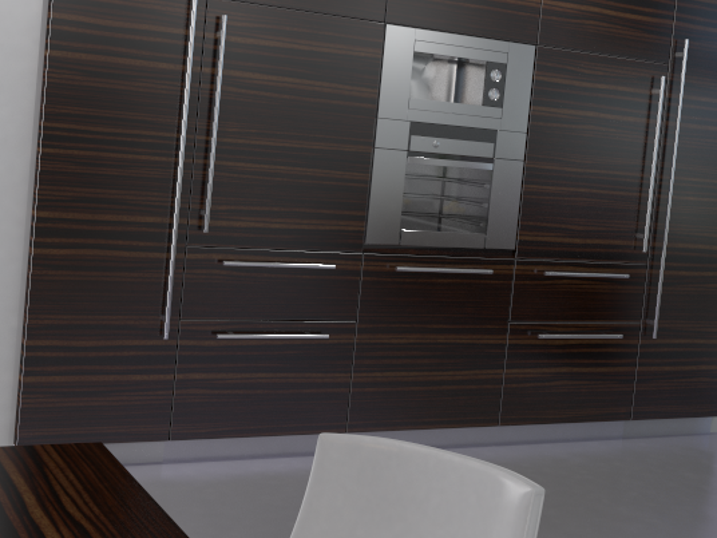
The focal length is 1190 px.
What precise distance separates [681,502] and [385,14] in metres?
2.43

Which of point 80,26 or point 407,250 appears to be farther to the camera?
point 407,250

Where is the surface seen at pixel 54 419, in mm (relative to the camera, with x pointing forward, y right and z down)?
(4688, -1173, 578)

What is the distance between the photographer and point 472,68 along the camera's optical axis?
5.44m

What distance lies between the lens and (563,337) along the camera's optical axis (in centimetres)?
567

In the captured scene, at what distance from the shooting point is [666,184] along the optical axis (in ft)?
19.3

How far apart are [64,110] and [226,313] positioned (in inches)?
41.6

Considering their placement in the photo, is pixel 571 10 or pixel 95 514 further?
pixel 571 10

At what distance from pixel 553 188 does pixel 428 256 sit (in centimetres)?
73

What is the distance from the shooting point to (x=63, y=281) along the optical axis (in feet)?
15.2

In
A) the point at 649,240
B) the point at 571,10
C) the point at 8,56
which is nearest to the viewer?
the point at 8,56

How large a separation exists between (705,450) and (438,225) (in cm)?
187

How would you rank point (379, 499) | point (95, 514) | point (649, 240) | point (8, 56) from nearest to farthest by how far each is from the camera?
point (95, 514), point (379, 499), point (8, 56), point (649, 240)

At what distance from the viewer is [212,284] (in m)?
4.89

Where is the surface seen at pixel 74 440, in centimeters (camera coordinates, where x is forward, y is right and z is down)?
(474, -111, 67)

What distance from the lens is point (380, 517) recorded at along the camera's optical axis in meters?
2.46

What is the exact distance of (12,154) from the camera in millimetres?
4526

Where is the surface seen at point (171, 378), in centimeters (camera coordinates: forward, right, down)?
(488, -75, 44)

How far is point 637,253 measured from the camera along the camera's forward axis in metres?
5.86

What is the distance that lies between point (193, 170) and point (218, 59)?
46cm

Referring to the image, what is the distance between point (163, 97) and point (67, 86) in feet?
1.23

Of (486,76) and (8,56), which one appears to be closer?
(8,56)

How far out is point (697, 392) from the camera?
6.17 metres
